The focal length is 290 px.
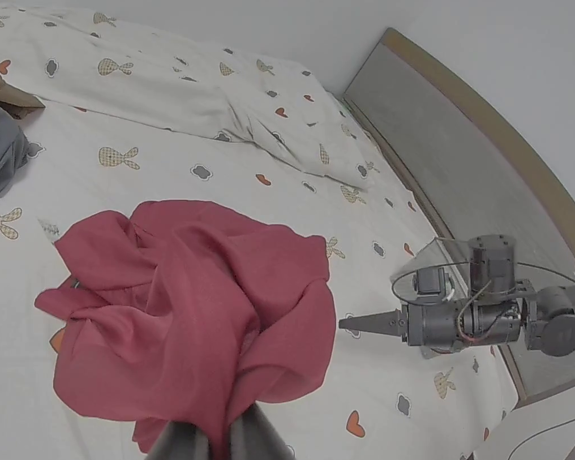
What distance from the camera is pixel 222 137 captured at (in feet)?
2.26

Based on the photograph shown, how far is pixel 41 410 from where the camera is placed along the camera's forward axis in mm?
209

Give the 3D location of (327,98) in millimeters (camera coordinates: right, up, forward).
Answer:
(157, 465, 1019)

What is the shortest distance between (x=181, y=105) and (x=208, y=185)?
0.23 m

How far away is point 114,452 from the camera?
0.23 meters

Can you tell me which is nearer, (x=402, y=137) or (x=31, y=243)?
(x=31, y=243)

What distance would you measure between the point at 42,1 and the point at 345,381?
131.6 centimetres

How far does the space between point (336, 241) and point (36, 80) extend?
31.43 inches

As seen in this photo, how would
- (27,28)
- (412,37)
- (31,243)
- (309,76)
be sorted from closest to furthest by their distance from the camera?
(31,243) < (27,28) < (309,76) < (412,37)

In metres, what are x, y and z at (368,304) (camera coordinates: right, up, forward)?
(0.170, -0.150, 0.602)

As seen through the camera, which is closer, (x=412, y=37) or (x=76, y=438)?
(x=76, y=438)

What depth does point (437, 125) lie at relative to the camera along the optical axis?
1.07 meters

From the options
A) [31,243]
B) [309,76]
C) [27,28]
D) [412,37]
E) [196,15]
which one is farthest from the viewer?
[412,37]

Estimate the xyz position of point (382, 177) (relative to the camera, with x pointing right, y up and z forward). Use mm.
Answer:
(343, 184, 1056)

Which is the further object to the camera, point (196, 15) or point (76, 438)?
point (196, 15)

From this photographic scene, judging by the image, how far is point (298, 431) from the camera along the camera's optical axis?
364mm

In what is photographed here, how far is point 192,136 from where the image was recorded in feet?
2.11

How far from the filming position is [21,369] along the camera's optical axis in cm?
21.9

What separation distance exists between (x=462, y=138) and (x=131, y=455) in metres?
1.23

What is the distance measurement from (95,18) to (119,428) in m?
1.08

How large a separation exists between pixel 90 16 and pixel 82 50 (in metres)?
0.31

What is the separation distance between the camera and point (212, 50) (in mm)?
875

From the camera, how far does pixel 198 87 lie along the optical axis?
629 millimetres
